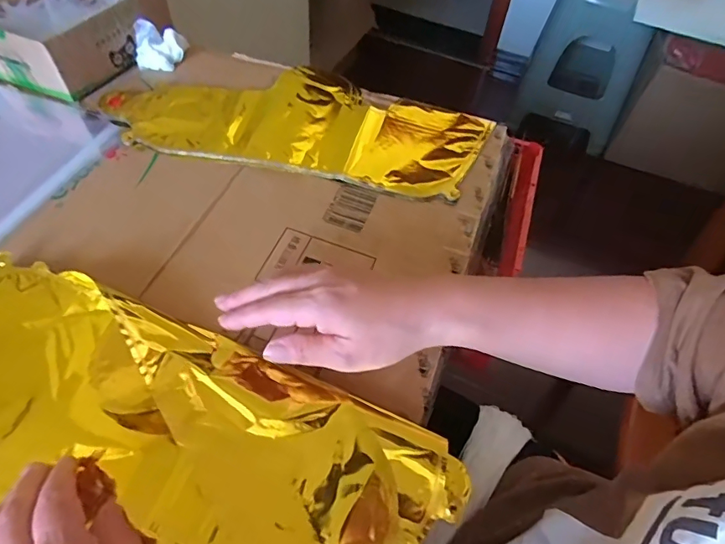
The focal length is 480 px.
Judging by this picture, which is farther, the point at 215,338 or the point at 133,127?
the point at 133,127

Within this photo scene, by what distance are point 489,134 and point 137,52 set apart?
43.9 centimetres

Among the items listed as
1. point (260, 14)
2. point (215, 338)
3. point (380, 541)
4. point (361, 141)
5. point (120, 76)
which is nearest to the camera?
point (380, 541)

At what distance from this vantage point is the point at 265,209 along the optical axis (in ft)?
1.52

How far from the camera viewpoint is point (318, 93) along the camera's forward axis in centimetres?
58.3

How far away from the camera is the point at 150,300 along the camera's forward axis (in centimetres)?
40.6

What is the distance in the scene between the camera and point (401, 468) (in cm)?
33.6

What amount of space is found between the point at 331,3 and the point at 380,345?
181.6cm

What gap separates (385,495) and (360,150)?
340 millimetres

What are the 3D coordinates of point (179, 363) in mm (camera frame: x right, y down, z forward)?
(-128, 63, 342)

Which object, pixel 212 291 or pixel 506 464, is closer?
pixel 212 291

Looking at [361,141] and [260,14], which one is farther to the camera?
[260,14]

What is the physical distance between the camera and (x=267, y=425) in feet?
1.10

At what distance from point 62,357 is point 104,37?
1.261 feet

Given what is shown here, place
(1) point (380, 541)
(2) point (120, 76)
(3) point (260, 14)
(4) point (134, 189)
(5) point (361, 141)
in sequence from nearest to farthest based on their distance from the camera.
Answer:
(1) point (380, 541) < (4) point (134, 189) < (5) point (361, 141) < (2) point (120, 76) < (3) point (260, 14)

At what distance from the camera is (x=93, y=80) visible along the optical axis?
55.1 centimetres

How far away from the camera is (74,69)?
52.6 centimetres

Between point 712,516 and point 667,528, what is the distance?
0.072ft

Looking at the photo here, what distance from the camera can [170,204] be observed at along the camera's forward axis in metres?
0.46

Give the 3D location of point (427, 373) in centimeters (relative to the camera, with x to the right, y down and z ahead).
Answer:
(5.1, 8.0, 38.4)

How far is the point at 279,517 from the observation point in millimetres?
312

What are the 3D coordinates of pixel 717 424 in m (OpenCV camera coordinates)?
(0.203, 0.087, 0.274)

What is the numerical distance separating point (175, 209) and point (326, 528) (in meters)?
0.31
